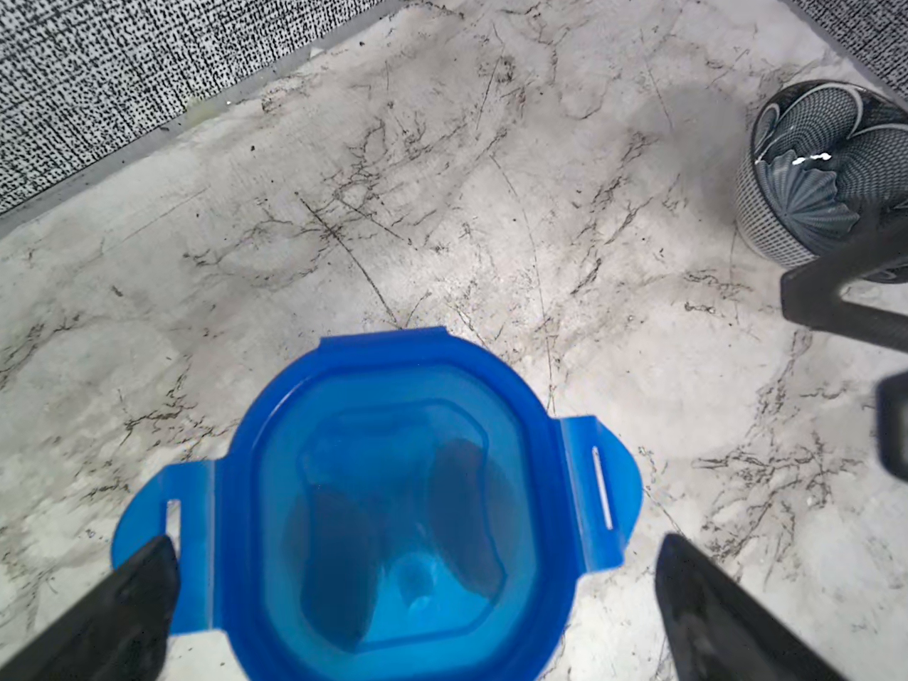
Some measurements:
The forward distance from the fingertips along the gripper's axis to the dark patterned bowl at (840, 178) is 22.5 centimeters.
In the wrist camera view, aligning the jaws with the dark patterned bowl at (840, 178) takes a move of 26.4 centimeters right and 1.2 centimeters up.
